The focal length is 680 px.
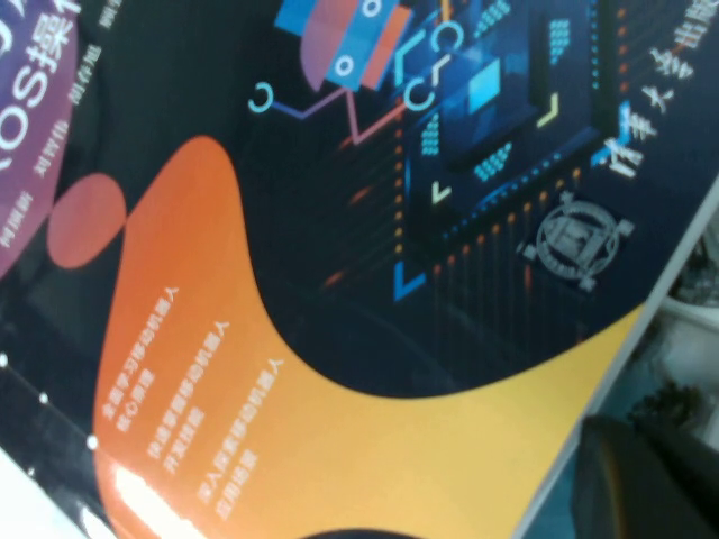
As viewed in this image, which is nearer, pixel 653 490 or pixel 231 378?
pixel 653 490

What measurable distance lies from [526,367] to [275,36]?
0.268ft

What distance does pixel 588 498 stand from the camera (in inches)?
4.35

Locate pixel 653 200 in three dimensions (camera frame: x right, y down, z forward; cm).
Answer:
(4.6, -1.3, 10.8)

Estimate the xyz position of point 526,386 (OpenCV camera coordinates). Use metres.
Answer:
(0.028, 0.017, 0.115)

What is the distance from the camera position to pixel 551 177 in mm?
114

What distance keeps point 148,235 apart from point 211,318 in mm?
25

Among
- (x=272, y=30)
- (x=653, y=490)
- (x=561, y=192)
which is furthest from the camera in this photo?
(x=272, y=30)

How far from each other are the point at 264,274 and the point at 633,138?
72 mm

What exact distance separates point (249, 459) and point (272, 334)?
25mm

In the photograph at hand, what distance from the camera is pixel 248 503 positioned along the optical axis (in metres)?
0.136

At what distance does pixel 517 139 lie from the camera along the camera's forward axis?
116mm

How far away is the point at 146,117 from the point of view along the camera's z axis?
0.153 metres

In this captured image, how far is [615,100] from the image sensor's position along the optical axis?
110mm

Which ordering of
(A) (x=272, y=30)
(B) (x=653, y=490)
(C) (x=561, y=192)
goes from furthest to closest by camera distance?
(A) (x=272, y=30)
(C) (x=561, y=192)
(B) (x=653, y=490)

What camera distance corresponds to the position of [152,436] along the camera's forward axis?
14.6cm

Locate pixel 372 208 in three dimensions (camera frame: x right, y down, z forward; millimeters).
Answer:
(3, -14, 127)

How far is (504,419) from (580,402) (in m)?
0.013

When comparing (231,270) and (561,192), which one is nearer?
(561,192)

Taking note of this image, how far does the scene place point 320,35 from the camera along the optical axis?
134 millimetres

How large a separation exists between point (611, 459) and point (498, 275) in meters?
0.035

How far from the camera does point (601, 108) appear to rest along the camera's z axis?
0.363 feet
